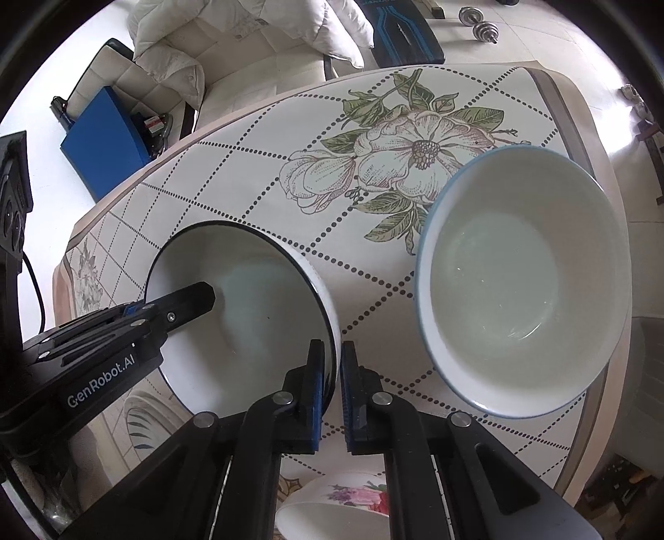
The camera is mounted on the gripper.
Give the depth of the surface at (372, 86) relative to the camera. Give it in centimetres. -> 14.7 cm.
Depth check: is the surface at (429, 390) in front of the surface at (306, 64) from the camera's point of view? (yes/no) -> Yes.
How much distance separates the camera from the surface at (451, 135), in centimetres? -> 13.5 cm.
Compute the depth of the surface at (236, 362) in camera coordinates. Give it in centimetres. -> 15.4 cm.
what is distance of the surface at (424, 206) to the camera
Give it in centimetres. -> 14.6 cm.
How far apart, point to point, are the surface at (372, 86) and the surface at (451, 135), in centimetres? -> 6.9 cm.
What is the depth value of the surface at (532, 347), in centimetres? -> 12.6 cm.
